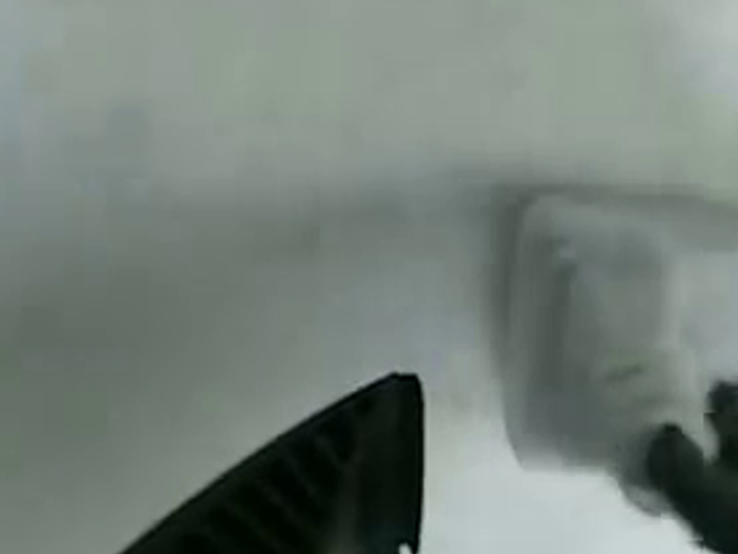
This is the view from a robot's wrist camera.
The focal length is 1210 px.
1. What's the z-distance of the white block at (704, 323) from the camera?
131 millimetres
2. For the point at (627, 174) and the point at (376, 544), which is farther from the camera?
the point at (627, 174)
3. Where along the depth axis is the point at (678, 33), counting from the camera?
144 millimetres
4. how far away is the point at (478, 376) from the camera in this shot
151 millimetres
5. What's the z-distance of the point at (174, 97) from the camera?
148 millimetres
